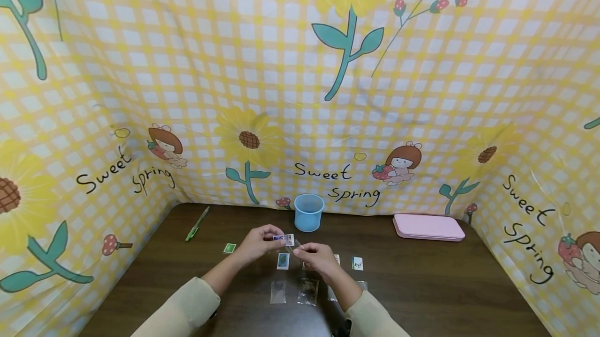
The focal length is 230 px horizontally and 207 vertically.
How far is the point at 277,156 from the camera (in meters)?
0.599

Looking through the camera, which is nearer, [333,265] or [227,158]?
[333,265]

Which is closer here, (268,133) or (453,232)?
(268,133)

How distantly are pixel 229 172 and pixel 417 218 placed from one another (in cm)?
61.8

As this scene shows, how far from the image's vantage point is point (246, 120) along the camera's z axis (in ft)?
1.772

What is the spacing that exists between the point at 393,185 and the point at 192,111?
586mm

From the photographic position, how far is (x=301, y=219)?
2.366ft

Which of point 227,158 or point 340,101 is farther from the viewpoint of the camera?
point 227,158

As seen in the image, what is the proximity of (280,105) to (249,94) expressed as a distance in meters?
0.070

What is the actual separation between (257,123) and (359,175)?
320mm

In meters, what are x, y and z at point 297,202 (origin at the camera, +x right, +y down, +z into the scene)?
(-0.040, 0.120, 0.734)

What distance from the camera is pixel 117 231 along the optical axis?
56.4 centimetres

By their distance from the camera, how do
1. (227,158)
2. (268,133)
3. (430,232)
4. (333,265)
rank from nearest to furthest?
(333,265)
(268,133)
(227,158)
(430,232)

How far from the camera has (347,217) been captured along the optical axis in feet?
2.585

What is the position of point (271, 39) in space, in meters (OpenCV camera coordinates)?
(-0.069, -0.262, 0.418)

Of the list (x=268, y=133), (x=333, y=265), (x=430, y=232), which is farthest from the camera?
(x=430, y=232)

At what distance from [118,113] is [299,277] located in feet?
2.118

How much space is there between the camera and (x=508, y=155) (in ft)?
2.097

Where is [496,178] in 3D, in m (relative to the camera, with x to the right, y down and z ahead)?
(0.565, 0.033, 0.692)

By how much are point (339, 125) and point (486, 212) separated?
0.584 metres

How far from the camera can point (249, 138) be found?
1.898ft

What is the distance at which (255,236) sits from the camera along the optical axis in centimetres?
50.1

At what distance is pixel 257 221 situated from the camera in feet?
2.388
